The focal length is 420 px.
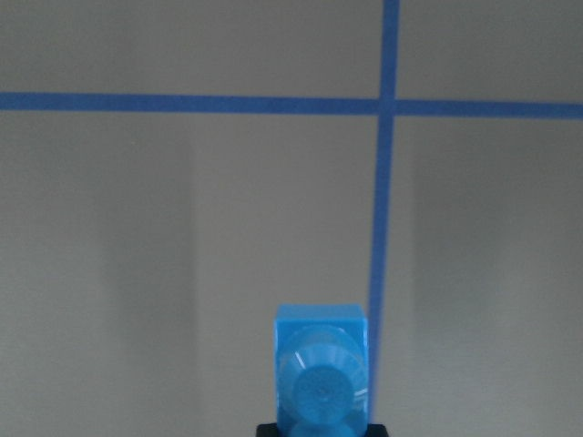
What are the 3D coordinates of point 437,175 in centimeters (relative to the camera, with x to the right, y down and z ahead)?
(9.3, -2.9, 27.1)

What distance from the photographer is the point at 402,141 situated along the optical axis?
0.267 meters

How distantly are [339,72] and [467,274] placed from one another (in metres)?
0.156

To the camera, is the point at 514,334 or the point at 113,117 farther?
the point at 514,334

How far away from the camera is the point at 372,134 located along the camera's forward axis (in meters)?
0.265

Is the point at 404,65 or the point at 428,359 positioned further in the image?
the point at 428,359

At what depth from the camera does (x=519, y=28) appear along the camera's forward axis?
0.847 ft

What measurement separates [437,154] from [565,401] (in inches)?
7.98

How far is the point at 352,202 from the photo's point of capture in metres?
0.271

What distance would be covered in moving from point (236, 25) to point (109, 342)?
20.9cm

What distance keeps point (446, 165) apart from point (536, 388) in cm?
17.3

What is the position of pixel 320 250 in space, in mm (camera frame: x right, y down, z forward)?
(18, 19, 273)

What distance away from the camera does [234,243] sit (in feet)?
0.876

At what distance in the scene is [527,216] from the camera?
0.280 m

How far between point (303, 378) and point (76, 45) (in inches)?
8.85

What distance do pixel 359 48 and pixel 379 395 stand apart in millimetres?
226

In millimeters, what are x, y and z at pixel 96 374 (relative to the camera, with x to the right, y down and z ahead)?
(-125, 98, 271)

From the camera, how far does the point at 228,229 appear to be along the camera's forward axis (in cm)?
26.6

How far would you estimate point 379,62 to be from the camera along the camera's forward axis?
10.14 inches

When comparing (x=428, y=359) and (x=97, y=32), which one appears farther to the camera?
(x=428, y=359)

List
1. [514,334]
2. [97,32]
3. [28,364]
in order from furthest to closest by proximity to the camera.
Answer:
[514,334], [28,364], [97,32]

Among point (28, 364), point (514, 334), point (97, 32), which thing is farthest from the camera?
point (514, 334)

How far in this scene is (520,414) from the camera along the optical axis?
29.9 centimetres
